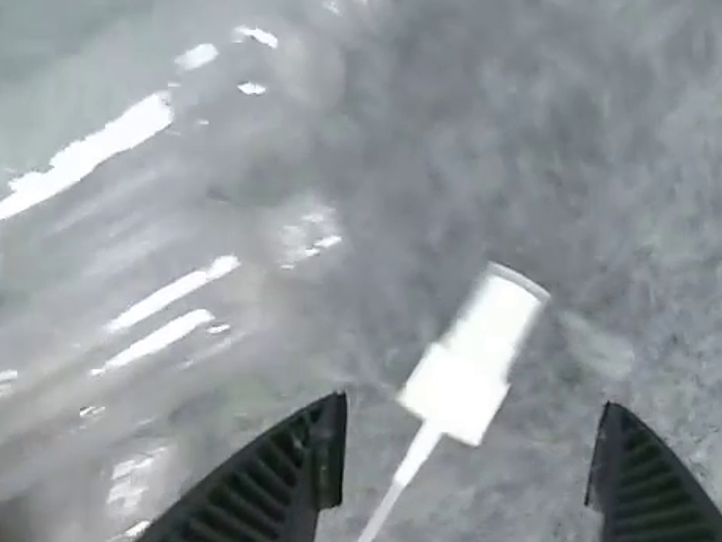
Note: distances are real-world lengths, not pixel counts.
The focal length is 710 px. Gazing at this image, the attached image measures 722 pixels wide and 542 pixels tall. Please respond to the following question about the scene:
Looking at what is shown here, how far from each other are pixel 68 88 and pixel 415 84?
10.1 centimetres

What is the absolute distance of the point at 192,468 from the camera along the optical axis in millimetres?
204

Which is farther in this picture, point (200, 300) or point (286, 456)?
point (200, 300)

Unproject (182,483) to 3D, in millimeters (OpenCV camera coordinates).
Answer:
(-51, 61, 204)

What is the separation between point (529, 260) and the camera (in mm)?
188

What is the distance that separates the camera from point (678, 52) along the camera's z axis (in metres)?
0.182

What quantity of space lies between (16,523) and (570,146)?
19.2cm

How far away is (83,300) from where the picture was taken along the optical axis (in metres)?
0.212

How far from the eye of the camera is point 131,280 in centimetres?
20.9

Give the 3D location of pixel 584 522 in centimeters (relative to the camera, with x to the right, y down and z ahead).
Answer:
(6.0, 6.8, 18.4)

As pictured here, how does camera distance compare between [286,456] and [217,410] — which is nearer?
[286,456]

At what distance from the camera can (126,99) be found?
0.212 m

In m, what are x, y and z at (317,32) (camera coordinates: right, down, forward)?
(-0.012, -0.065, 0.200)

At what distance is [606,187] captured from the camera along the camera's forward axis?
0.185 meters

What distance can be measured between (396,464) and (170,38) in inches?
5.32

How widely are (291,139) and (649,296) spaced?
106mm

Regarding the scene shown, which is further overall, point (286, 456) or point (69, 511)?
point (69, 511)

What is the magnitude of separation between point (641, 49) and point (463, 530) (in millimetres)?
137

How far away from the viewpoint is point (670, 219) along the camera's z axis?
182 millimetres

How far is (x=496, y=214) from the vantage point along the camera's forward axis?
19.0 cm
